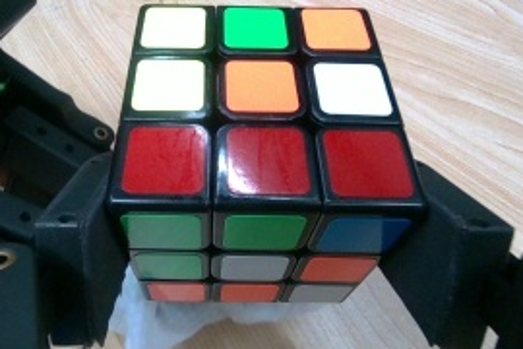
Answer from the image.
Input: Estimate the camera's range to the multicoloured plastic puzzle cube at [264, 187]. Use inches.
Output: Approx. 2.6 inches
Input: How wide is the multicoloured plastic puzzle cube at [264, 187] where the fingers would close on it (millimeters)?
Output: Approx. 49 millimeters
